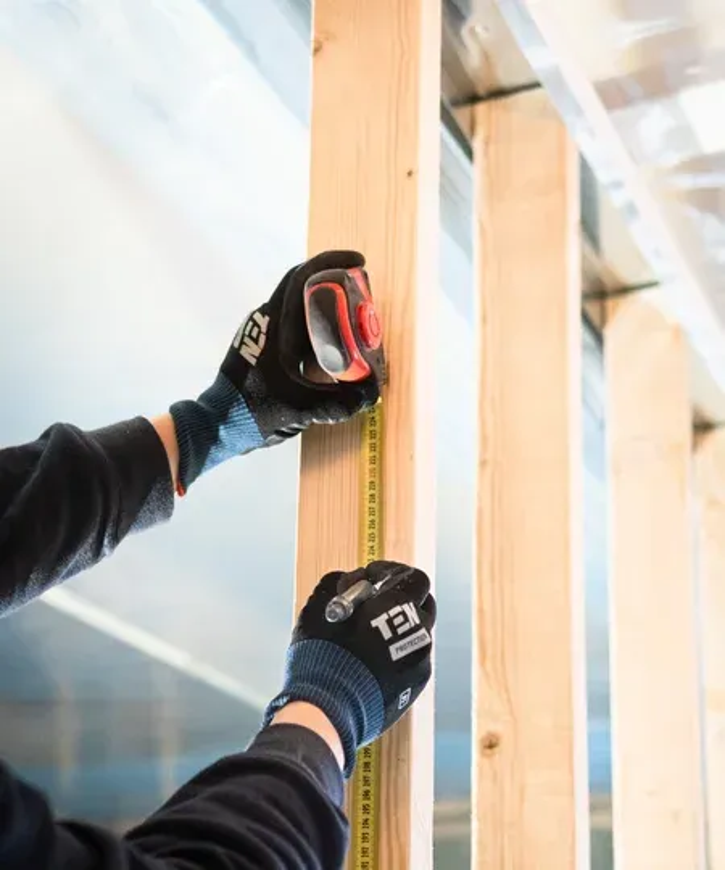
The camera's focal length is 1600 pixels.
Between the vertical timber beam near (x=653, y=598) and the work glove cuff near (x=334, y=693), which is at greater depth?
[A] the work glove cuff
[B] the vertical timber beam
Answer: B
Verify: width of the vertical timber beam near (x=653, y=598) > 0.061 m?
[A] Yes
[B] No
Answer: A
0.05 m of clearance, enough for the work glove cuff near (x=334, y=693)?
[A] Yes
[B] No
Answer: B
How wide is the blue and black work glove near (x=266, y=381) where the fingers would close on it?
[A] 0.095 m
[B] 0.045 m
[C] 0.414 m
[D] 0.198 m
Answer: A
